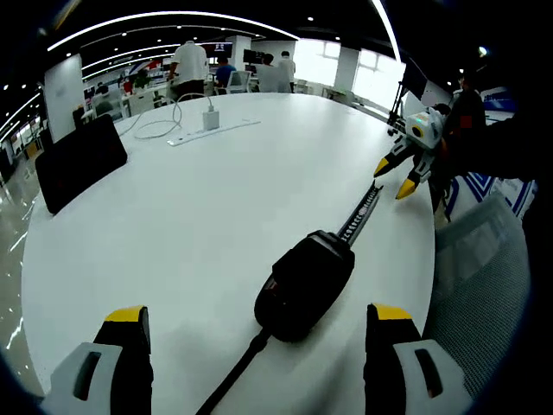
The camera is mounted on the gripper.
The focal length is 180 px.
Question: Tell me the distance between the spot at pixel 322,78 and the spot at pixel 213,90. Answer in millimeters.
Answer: 3562

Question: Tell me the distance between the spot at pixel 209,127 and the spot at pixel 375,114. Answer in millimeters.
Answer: 3773

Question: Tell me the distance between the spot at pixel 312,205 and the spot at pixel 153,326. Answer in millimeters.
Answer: 269

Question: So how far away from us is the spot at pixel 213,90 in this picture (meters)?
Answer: 2.748

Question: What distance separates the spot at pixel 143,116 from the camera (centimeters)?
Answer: 60.1

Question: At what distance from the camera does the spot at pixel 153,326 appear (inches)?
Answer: 5.2

